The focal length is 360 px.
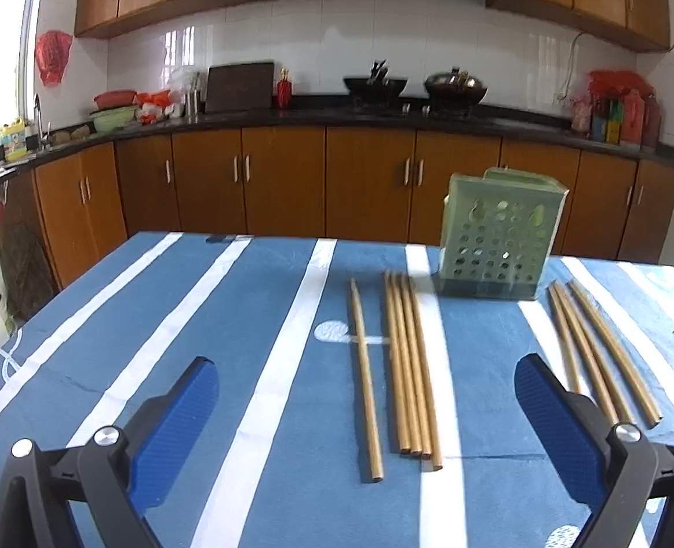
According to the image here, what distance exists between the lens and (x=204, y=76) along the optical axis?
184.5cm

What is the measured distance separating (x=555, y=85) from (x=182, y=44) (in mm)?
2337

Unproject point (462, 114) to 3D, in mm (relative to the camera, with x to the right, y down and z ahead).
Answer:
(599, -777, 1532)

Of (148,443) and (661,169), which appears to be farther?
(661,169)

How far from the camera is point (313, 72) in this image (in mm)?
1794

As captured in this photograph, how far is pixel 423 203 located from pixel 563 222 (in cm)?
71.0

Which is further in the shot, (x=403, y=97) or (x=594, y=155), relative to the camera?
(x=403, y=97)

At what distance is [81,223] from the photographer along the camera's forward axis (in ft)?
4.510

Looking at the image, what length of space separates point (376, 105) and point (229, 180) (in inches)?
30.85

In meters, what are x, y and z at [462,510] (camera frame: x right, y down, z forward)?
(0.074, 0.149, 0.176)

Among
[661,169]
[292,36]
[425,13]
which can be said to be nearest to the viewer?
[661,169]

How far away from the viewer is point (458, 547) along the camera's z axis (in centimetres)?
15.4

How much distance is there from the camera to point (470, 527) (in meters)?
0.164

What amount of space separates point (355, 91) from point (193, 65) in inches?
44.90

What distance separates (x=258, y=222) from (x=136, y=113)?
118.5 cm

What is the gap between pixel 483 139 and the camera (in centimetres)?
134.2

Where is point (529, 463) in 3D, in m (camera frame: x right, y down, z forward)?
(0.133, 0.136, 0.199)

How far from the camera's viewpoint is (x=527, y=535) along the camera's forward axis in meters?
0.151

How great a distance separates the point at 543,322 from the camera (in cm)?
34.9

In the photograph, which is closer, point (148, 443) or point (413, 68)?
point (148, 443)

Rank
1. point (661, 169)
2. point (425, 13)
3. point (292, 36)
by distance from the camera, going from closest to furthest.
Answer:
point (661, 169), point (425, 13), point (292, 36)

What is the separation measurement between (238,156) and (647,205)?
6.842 ft

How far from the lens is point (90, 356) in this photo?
11.46 inches
